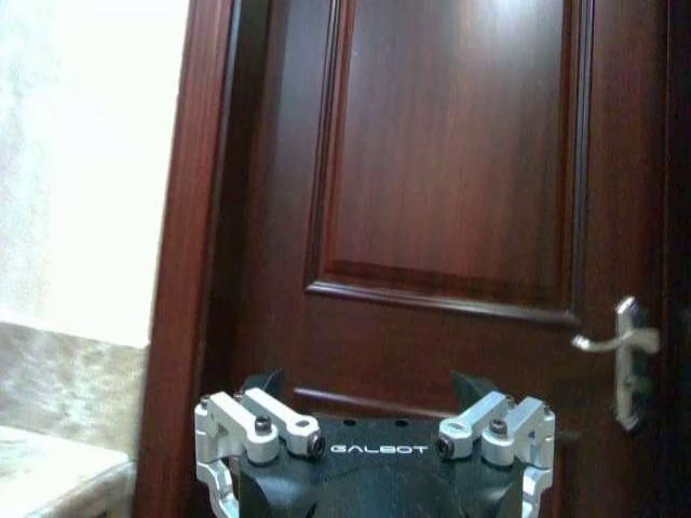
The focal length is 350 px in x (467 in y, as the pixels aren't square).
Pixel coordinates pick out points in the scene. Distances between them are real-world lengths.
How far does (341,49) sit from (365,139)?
0.437ft

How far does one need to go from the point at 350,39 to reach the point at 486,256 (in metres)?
0.367

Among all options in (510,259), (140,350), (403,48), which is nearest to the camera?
(140,350)

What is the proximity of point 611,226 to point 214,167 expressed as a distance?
0.611 meters

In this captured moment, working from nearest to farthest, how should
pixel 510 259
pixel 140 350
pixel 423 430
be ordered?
pixel 423 430
pixel 140 350
pixel 510 259

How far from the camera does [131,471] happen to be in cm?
48.5

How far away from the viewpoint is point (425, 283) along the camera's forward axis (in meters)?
0.575

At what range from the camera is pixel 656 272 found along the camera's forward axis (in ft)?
1.758

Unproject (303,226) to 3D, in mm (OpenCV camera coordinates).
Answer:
(-81, -46, 603)

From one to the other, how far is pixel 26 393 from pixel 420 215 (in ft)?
2.061

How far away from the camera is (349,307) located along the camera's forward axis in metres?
0.584

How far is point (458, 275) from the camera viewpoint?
570 mm

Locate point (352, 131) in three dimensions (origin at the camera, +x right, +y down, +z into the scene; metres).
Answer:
(0.002, -0.169, 0.610)

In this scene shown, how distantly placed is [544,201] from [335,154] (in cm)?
34.6

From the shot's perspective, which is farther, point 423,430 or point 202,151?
point 202,151

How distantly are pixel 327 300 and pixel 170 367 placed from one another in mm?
244

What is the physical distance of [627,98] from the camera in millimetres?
560

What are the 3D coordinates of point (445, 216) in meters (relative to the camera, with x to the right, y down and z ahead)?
(0.155, -0.056, 0.581)

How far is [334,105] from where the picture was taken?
2.025 ft

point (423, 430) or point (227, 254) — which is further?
point (227, 254)

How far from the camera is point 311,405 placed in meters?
0.575

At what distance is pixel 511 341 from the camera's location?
553 mm

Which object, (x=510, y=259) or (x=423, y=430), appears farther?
(x=510, y=259)
